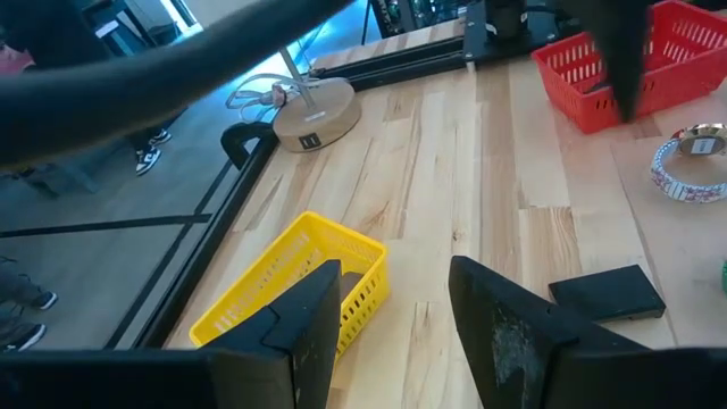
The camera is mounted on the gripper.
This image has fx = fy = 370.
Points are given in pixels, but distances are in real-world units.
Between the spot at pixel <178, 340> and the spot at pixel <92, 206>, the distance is 3126 mm.
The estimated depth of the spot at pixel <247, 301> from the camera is 339 mm.
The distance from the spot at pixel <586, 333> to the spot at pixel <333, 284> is 52 mm.
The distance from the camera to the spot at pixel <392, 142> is 492 mm.
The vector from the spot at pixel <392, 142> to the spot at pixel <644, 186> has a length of 280 mm.
